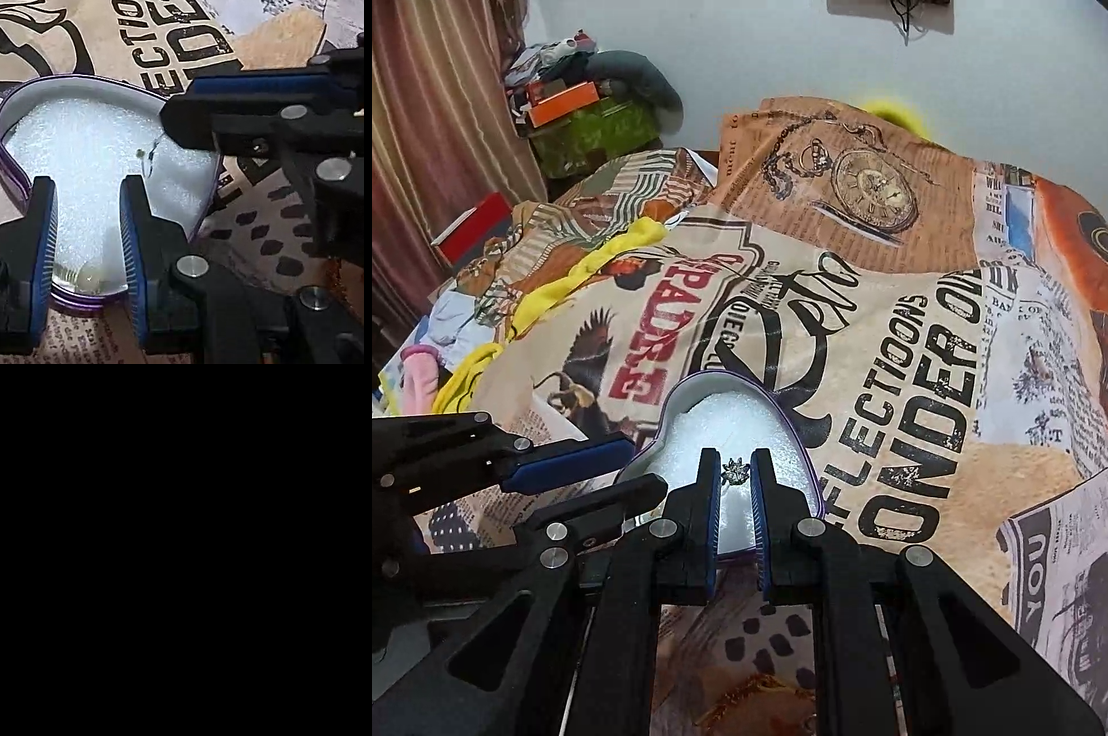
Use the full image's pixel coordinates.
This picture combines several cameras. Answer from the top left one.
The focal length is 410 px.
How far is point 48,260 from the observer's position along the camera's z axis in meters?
0.092

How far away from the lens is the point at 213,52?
0.823 feet

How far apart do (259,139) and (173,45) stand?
0.166 m

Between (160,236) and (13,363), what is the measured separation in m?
0.095

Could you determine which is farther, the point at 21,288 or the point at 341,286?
the point at 341,286

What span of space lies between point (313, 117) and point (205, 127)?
1.31 inches

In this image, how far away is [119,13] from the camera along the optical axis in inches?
9.45

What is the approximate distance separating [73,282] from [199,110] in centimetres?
8.0

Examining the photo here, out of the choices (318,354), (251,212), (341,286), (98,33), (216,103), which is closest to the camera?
(318,354)

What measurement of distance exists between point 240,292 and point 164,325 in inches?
0.65

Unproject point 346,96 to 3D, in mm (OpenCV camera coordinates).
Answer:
(52, -23, 116)

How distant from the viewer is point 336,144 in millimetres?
86

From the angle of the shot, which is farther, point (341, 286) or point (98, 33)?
point (98, 33)

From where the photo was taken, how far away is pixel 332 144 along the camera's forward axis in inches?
3.40

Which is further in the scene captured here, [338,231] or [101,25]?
[101,25]

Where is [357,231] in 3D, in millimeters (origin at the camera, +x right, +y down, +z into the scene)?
(34, 11, 72)

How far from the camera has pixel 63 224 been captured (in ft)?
0.510

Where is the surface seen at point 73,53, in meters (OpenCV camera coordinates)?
(-0.060, -0.071, 0.211)

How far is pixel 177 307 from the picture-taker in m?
0.081

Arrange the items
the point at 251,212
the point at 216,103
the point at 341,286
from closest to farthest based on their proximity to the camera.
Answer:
the point at 216,103, the point at 341,286, the point at 251,212

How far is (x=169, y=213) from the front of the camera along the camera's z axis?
0.162 metres

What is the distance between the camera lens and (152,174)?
172 mm
